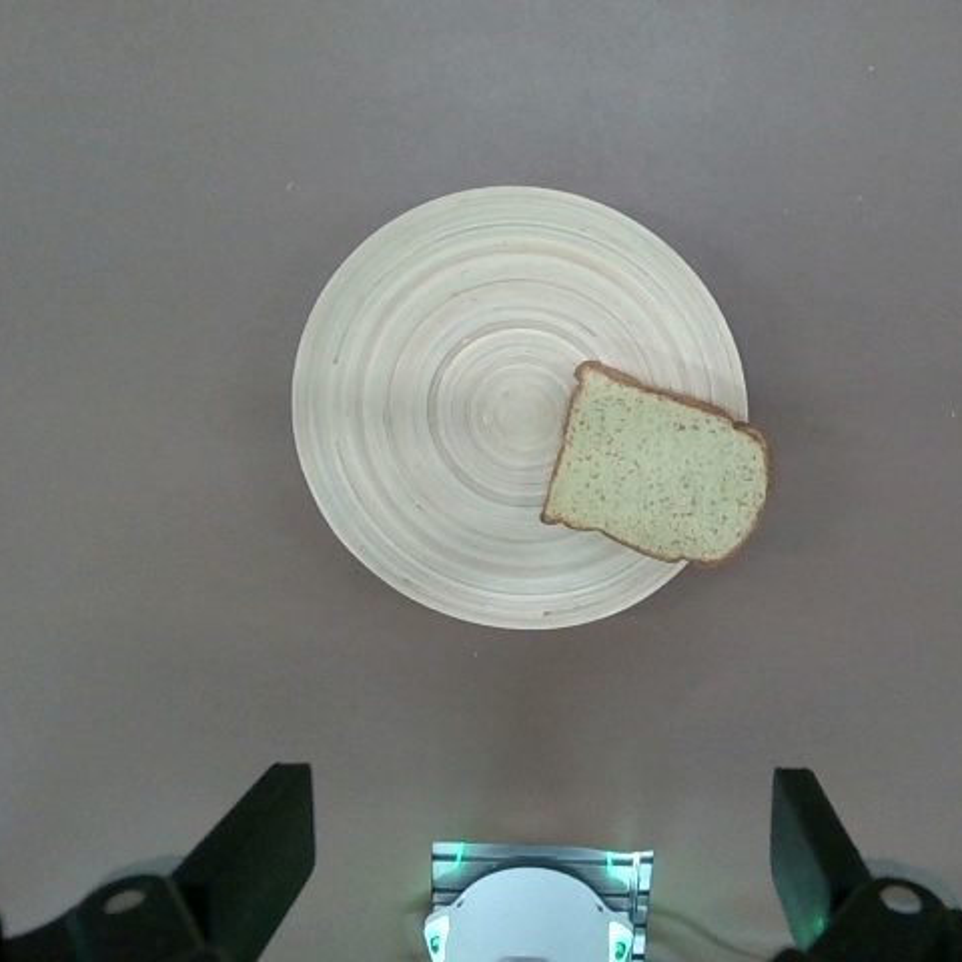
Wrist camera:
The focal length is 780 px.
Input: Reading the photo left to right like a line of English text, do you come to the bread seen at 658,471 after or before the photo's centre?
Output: after
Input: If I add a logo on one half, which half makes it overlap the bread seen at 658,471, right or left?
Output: right
